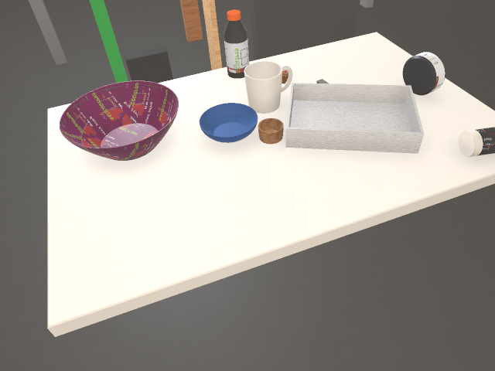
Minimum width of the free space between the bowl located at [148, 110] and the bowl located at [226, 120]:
1.8 inches
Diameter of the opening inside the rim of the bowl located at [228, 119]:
4.4 inches
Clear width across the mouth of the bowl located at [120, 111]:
8.7 inches
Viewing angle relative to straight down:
45 degrees
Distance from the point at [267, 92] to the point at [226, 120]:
4.0 inches
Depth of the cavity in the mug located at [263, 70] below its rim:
3.0 inches
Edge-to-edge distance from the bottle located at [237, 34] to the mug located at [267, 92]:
3.6 inches
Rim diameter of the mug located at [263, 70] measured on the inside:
2.9 inches
